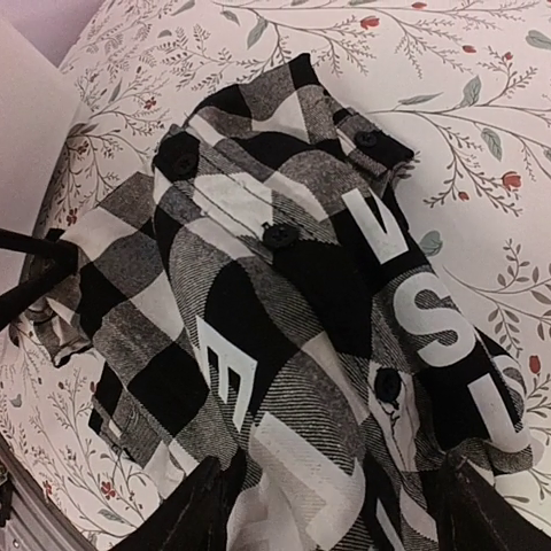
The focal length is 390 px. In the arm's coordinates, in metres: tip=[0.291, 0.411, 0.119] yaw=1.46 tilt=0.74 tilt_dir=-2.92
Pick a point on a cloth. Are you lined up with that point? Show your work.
Cloth: at (220, 330)
Going straight down, the gripper lands at: (390, 421)
Error right in the picture ≈ -0.038 m
Error up in the picture ≈ 0.040 m
Picture right, in the arm's axes = (cos(yaw), sin(yaw)) = (cos(1.46), sin(1.46)) = (0.111, 0.994)
Picture up, in the arm's axes = (-sin(yaw), cos(yaw)) = (-0.994, 0.111)
Move = error right · picture right + error up · picture up = -0.038 · (0.111, 0.994) + 0.040 · (-0.994, 0.111) = (-0.044, -0.033) m
New position = tip + move = (0.291, 0.411) + (-0.044, -0.033) = (0.247, 0.378) m
Length of the move = √((-0.044)² + (-0.033)²) = 0.055 m
Lined up (within 0.02 m)? 0.055 ≥ 0.02, so no
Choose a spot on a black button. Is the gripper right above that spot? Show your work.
Black button: at (279, 235)
Going straight down, the gripper lands at: (390, 421)
Error right in the picture ≈ -0.026 m
Error up in the picture ≈ 0.077 m
Picture right, in the arm's axes = (cos(yaw), sin(yaw)) = (cos(1.46), sin(1.46)) = (0.111, 0.994)
Picture up, in the arm's axes = (-sin(yaw), cos(yaw)) = (-0.994, 0.111)
Move = error right · picture right + error up · picture up = -0.026 · (0.111, 0.994) + 0.077 · (-0.994, 0.111) = (-0.079, -0.017) m
New position = tip + move = (0.291, 0.411) + (-0.079, -0.017) = (0.212, 0.394) m
Length of the move = √((-0.079)² + (-0.017)²) = 0.081 m
Lined up (within 0.02 m)? 0.081 ≥ 0.02, so no
